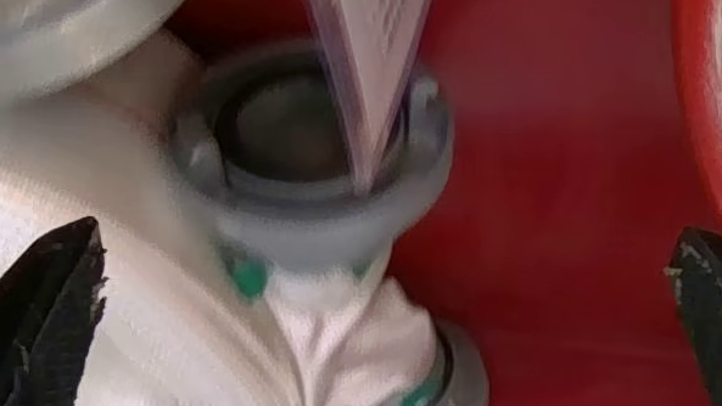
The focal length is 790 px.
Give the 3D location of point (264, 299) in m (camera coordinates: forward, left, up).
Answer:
(0.329, 0.041, -0.041)

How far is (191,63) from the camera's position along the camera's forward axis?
332mm

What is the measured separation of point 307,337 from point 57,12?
17.9 cm

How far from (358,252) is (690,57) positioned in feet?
0.45

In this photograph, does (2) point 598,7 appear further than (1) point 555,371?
No

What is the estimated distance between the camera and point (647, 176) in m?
0.36

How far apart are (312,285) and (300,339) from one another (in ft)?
0.11

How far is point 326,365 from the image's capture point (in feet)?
1.15

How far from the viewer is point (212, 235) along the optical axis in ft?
1.01

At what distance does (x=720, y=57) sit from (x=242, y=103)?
18.3cm

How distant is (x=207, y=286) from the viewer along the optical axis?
1.005 ft

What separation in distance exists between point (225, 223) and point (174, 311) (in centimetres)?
5.7

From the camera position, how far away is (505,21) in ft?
1.03

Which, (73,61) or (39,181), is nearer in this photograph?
(73,61)

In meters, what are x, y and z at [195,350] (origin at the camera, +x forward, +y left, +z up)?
(0.331, 0.071, -0.063)

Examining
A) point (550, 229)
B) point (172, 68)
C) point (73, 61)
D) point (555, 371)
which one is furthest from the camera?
point (555, 371)

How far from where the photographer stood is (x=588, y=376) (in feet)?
1.62

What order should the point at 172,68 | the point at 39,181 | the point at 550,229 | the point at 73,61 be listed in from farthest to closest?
the point at 550,229
the point at 172,68
the point at 39,181
the point at 73,61

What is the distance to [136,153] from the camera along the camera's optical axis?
11.41 inches

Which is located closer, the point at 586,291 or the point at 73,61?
the point at 73,61

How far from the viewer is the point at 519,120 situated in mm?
356

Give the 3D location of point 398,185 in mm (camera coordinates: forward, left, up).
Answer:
(278, -13, 6)
